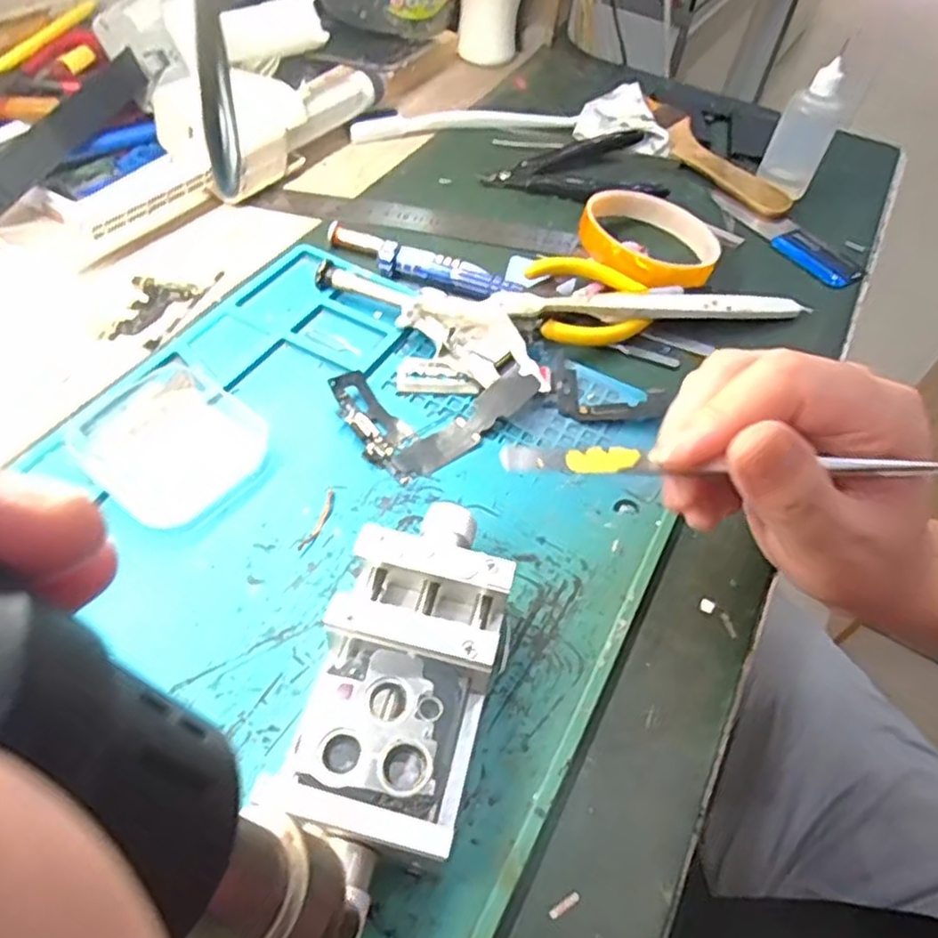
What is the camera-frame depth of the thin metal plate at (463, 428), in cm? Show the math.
Opposite edges: (398, 477), (534, 378)
Real size across the view ≈ 7.7 cm
Apparent size = √((534 - 398)² + (477 - 378)²) = 168 px
Focal length ≈ 700 px
Distance from the camera = focal length × real size / apparent size = 700 × 7.7 / 168 = 32.1 cm
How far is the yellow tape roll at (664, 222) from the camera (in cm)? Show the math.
Opposite edges: (584, 204), (712, 273)
Real size across the view ≈ 8.6 cm
Apparent size = √((712 - 584)² + (273 - 204)²) = 145 px
Distance from the camera = focal length × real size / apparent size = 700 × 8.6 / 145 = 41.5 cm
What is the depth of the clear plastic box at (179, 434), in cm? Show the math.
Opposite edges: (110, 497), (229, 392)
Real size across the view ≈ 6.8 cm
Apparent size = √((229 - 110)² + (497 - 392)²) = 159 px
Distance from the camera = focal length × real size / apparent size = 700 × 6.8 / 159 = 29.9 cm
